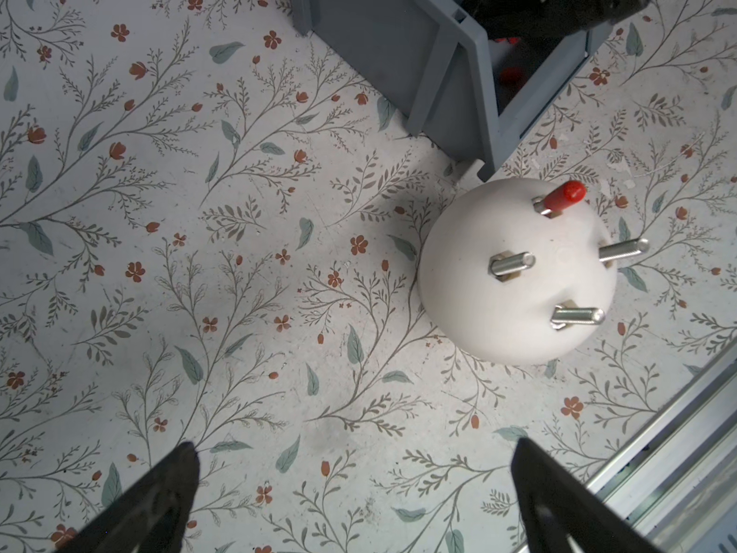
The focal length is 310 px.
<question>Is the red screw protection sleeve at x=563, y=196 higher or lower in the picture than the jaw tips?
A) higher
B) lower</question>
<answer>A</answer>
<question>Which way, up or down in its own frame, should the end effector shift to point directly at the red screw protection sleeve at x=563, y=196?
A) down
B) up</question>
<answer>B</answer>
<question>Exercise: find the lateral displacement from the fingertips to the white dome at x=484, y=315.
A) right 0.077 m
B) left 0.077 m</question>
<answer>A</answer>
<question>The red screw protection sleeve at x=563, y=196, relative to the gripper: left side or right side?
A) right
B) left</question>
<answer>A</answer>
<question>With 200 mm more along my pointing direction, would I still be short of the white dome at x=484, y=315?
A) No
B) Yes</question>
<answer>A</answer>
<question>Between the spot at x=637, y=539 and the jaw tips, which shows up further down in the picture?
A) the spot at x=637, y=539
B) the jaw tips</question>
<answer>A</answer>
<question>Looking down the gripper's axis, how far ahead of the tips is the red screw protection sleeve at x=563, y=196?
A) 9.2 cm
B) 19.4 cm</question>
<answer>A</answer>
